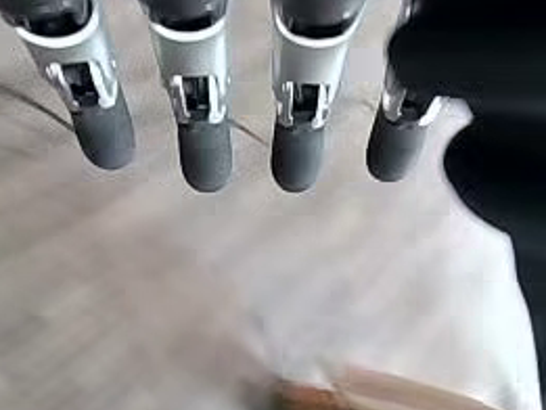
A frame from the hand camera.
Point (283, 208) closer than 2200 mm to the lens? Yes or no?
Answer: yes
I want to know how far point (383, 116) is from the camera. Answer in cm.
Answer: 16.2 cm
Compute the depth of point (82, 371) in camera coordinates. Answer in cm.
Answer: 76.7 cm
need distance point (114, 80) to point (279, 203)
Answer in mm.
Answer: 919 mm
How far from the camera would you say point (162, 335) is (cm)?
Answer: 86.3 cm
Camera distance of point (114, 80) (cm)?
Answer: 14.7 cm
